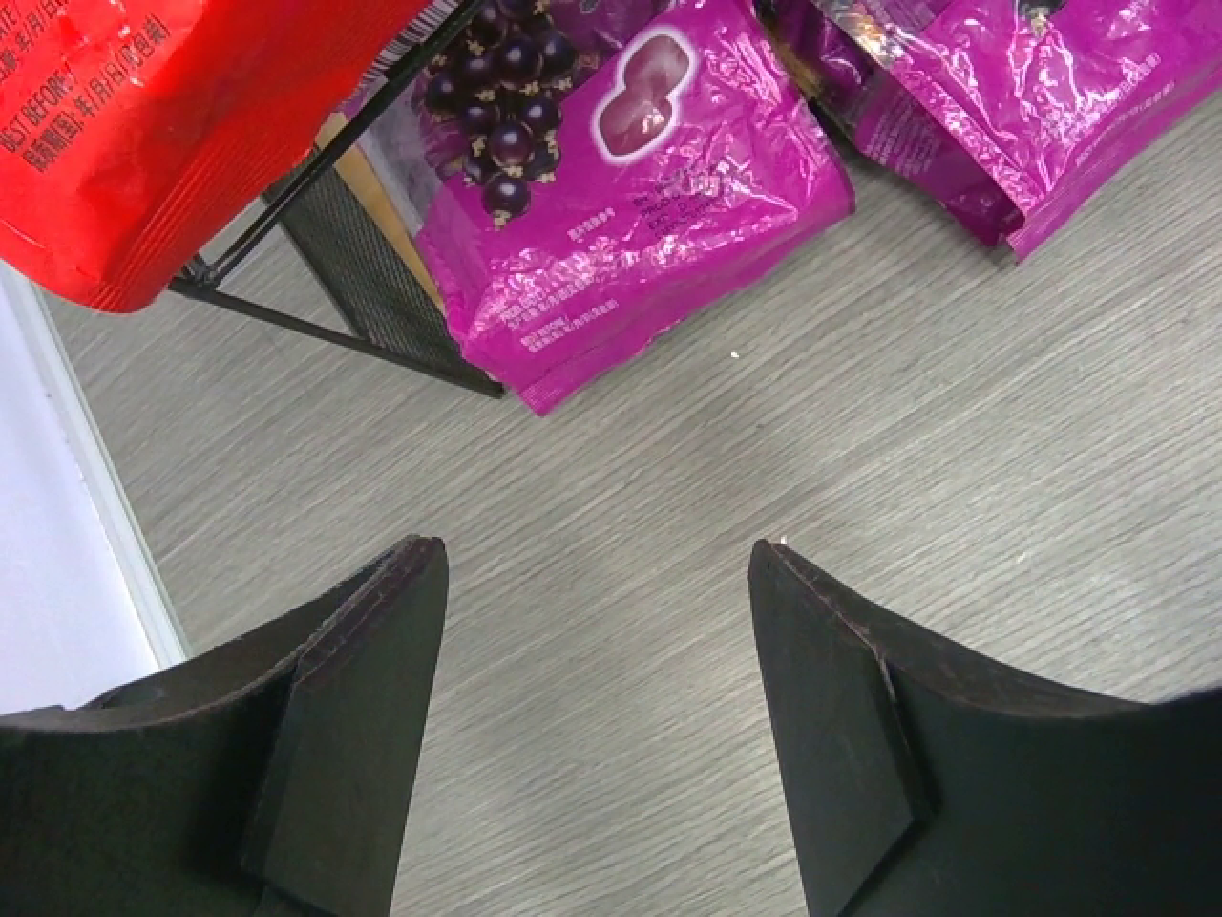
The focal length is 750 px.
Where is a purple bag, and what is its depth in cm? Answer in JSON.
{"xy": [600, 214], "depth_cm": 22.9}
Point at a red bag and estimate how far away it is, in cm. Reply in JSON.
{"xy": [149, 113], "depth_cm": 11.1}
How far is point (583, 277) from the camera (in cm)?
23.0
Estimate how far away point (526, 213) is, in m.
0.230
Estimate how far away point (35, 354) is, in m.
0.403
